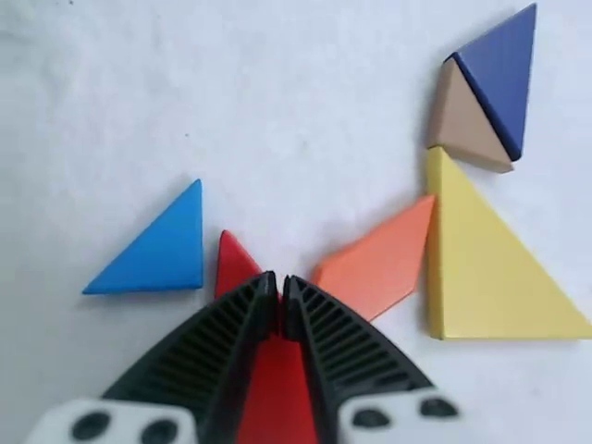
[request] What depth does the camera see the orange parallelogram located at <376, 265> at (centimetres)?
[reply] 13.9 centimetres
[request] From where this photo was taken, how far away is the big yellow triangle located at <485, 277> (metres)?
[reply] 0.146 metres
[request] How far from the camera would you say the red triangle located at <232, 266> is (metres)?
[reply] 0.131 metres
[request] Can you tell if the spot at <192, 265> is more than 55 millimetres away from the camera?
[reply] Yes
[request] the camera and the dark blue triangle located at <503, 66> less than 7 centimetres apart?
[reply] No
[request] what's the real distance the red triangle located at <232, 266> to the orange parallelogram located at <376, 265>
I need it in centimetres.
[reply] 4.7 centimetres
